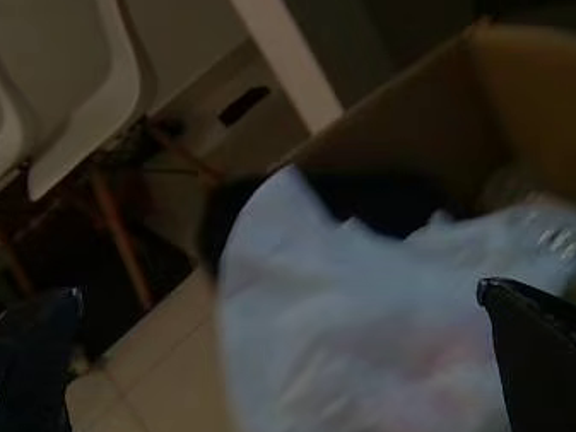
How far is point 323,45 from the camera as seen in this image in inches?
40.26

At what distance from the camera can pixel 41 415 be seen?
0.085 m

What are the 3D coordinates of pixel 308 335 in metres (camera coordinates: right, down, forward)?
(0.009, 0.055, 0.323)

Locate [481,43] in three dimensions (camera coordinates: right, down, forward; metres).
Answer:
(0.143, -0.130, 0.537)

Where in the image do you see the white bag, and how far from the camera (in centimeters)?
(363,338), 31.8 centimeters

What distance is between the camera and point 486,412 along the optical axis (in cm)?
28.5

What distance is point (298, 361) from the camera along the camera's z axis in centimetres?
31.8

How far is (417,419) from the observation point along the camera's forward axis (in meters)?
0.295

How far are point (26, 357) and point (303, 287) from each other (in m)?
0.266

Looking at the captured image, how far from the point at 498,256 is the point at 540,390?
27.7cm

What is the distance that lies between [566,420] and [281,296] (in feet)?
0.855

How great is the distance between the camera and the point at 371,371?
0.309m

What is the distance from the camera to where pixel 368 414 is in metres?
0.303

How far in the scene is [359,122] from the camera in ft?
1.750
